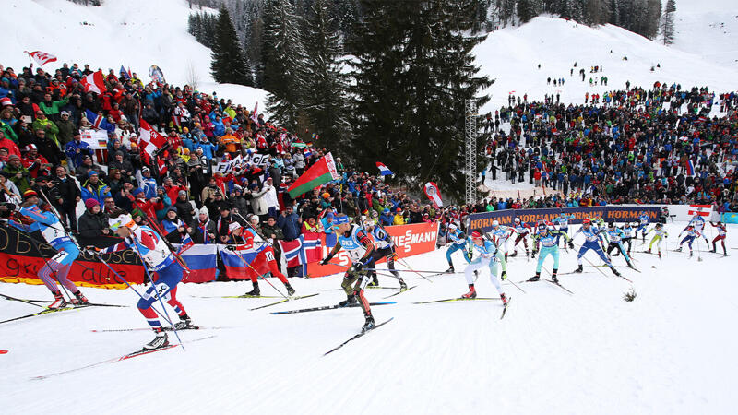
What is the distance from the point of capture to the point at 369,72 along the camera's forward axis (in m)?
28.5

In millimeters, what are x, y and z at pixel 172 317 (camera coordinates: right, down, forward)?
(-3968, 2232, 8039)

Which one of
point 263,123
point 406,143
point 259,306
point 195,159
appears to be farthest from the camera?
point 406,143

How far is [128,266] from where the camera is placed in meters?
9.80

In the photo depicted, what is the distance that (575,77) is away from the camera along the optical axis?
60.4 meters

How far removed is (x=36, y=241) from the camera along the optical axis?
852 centimetres

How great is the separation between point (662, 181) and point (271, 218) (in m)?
33.4

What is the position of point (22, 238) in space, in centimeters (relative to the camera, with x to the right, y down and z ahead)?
(-752, 67, 862)

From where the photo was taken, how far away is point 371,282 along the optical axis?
469 inches

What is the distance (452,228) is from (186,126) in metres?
10.3

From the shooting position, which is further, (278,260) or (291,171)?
(291,171)

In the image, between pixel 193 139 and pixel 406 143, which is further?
pixel 406 143

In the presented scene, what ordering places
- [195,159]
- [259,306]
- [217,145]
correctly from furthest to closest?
[217,145] > [195,159] > [259,306]

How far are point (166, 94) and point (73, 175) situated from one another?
500cm

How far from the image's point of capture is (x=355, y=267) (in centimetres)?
789

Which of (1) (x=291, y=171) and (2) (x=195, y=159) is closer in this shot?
(2) (x=195, y=159)

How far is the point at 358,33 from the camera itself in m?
28.8

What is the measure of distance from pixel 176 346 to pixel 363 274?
344cm

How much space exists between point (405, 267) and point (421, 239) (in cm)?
277

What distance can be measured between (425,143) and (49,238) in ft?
75.6

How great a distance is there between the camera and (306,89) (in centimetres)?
3753

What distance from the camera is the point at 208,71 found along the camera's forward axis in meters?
63.5

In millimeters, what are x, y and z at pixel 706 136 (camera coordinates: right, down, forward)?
(28469, -5959, 33531)
